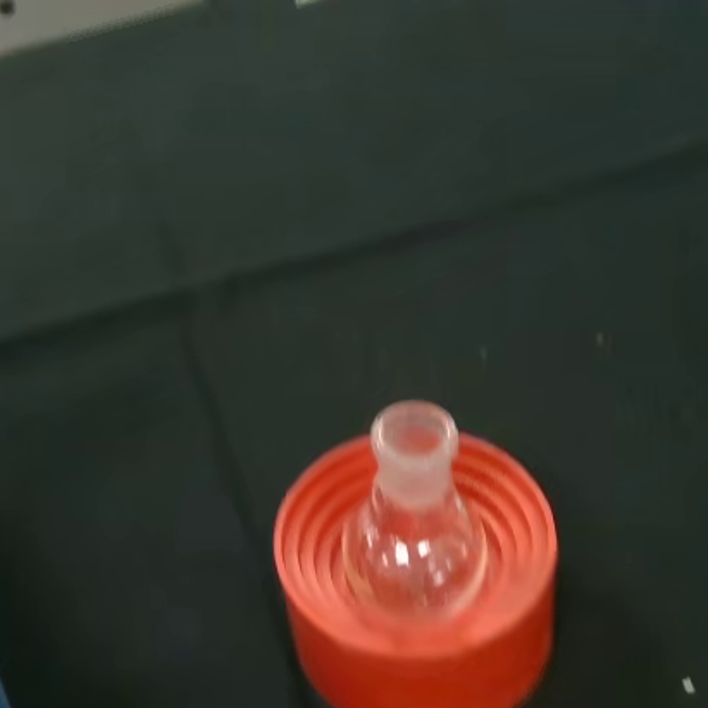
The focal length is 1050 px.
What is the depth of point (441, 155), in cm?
60.7
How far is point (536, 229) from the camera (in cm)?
54.7
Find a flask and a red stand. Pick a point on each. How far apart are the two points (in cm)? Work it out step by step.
Flask: pixel (414, 529), depth ≈ 33.8 cm
Red stand: pixel (421, 650), depth ≈ 32.5 cm
Offset across the image ≈ 3.6 cm
Depth offset = 33.8 - 32.5 = 1.3 cm
Total distance = √(offset across the image² + depth offset²) = √(3.6² + 1.3²) = 3.8 cm
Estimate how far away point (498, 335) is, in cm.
49.3
